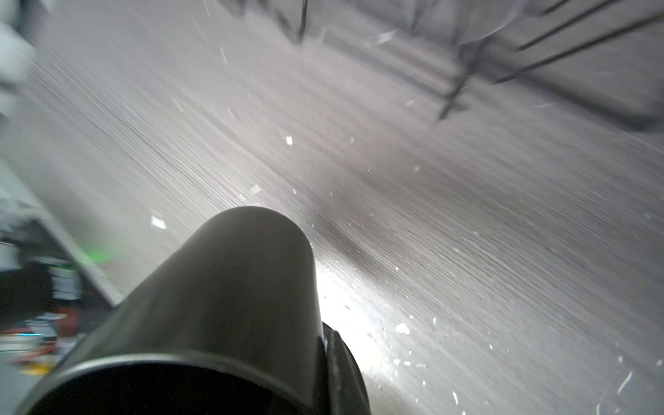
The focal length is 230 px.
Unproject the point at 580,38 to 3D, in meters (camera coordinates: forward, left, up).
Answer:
(0.170, -0.191, 0.116)

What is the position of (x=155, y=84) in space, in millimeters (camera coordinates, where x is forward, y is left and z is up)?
(265, 187, 133)

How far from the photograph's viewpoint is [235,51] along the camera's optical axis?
0.24m

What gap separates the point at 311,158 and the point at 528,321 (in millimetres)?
215

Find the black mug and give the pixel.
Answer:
(222, 306)

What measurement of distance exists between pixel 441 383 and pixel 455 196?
0.15 metres

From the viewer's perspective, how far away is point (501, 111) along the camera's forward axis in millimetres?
182

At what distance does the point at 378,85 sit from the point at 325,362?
20.2 centimetres

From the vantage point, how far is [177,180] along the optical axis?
258 mm

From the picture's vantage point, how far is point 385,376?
207 millimetres

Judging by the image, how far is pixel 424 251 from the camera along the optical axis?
7.78 inches

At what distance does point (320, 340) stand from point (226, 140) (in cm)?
21.9

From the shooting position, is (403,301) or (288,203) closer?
(403,301)

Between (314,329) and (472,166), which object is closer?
(314,329)

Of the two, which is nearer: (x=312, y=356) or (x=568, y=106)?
(x=312, y=356)

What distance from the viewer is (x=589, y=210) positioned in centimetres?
17.0

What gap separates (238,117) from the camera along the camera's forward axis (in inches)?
9.39

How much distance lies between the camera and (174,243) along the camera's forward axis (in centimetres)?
26.1
